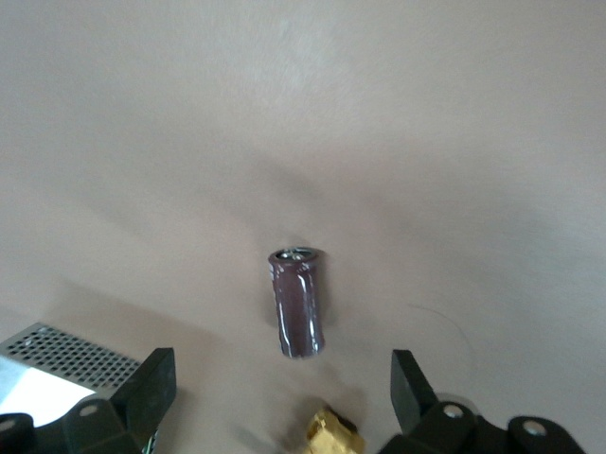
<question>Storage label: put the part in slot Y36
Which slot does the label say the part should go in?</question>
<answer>Slot Y36</answer>
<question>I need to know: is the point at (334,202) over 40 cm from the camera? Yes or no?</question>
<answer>no</answer>
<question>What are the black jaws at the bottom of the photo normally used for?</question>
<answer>Gripping and picking things up</answer>
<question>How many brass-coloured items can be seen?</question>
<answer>There is one, at the bottom edge.</answer>
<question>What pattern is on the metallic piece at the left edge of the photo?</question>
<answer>It has a grid of small dark holes.</answer>
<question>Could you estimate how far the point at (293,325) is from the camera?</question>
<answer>21 cm</answer>
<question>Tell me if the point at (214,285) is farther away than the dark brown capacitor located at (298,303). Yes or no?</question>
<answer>yes</answer>
